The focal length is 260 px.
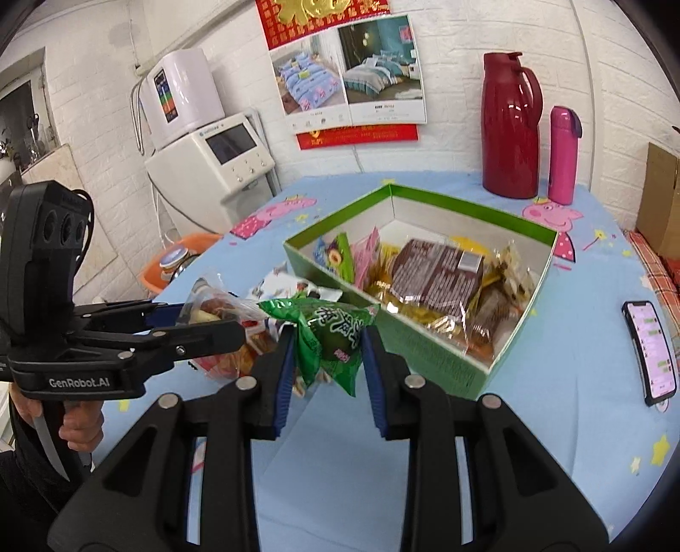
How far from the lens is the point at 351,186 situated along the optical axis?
0.638m

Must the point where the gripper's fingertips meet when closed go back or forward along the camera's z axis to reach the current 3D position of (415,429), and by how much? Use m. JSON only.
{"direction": "back", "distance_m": 0.070}

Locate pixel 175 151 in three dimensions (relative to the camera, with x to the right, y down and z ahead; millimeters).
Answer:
(-471, -356, 649)

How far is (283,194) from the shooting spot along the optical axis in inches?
28.70

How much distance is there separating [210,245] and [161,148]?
40.4 cm

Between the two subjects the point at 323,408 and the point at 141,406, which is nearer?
the point at 323,408

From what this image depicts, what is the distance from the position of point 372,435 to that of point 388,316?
10.3 cm

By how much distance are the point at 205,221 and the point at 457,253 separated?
0.801 meters

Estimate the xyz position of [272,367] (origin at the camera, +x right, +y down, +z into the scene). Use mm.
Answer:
(-20, 36, 86)

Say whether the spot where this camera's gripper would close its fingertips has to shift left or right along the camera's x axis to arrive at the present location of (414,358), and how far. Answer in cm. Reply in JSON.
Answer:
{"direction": "right", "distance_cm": 7.2}

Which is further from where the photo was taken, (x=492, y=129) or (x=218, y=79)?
(x=218, y=79)

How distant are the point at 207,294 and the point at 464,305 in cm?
19.2

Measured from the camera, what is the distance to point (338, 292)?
249 millimetres

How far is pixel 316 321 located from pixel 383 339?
146 millimetres

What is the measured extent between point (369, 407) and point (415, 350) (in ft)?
0.217

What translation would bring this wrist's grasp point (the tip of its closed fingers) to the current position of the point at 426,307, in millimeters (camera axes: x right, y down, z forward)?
(79, -3, 74)

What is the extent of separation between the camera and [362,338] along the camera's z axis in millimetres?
112

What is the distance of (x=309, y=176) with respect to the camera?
800 mm

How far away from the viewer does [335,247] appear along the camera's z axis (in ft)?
0.837

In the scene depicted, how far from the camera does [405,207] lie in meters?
0.408

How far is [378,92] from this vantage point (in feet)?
1.709

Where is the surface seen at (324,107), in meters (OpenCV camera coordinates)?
(-0.010, -0.426, 0.603)

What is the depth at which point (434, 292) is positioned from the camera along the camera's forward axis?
0.207 m

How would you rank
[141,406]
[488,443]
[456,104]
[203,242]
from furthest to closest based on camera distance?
[203,242] > [456,104] > [141,406] > [488,443]

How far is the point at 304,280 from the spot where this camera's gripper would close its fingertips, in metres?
0.133

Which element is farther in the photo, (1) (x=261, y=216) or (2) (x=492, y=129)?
(1) (x=261, y=216)

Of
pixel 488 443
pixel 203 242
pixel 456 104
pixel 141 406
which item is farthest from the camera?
pixel 203 242
